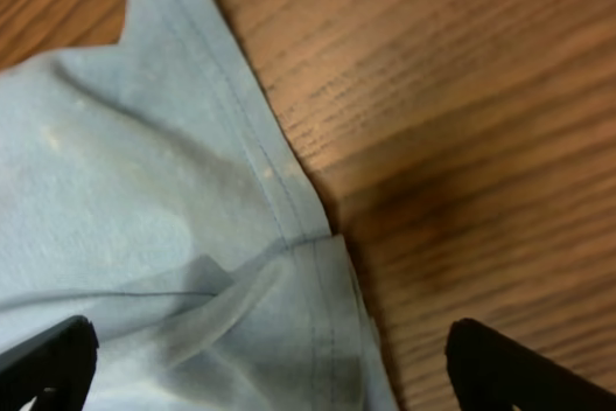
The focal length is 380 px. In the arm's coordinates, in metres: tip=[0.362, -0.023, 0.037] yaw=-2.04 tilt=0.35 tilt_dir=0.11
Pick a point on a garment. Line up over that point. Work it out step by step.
Garment: pixel (109, 200)
Spot straight below the gripper: (295, 278)
Error right in the picture ≈ -0.075 m
Error up in the picture ≈ 0.027 m
Picture right, in the arm's axes = (cos(yaw), sin(yaw)) = (cos(-2.04), sin(-2.04)) = (-0.452, -0.892)
Picture up, in the arm's axes = (-sin(yaw), cos(yaw)) = (0.892, -0.452)
Move = error right × picture right + error up × picture up = -0.075 × (-0.452, -0.892) + 0.027 × (0.892, -0.452) = (0.058, 0.055) m
New position = tip + move = (0.362, -0.023) + (0.058, 0.055) = (0.420, 0.032) m
Distance to move = √(0.058² + 0.055²) = 0.080 m
Lined up already (within 0.02 m)? 0.080 ≥ 0.02, so no
